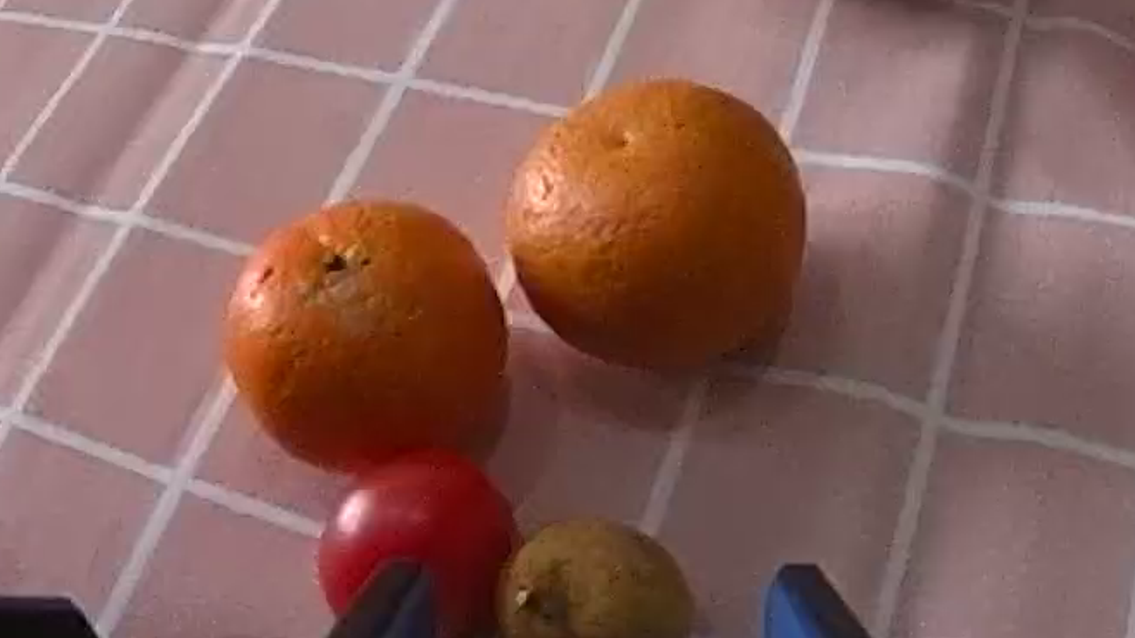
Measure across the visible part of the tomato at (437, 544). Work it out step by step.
Real size ≈ 2.5 cm
Edge pixels: (334, 518), (506, 562)
Apparent size = √((506 - 334)² + (562 - 518)²) = 178 px
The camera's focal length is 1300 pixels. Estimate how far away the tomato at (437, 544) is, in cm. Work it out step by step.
Depth = focal length · real size / apparent size = 1300 · 2.5 / 178 = 18.3 cm
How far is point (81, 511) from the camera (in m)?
0.210
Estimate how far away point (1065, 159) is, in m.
0.234
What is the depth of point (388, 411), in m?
0.186
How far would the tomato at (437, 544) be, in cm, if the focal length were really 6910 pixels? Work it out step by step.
Depth = focal length · real size / apparent size = 6910 · 2.5 / 178 = 97.1 cm
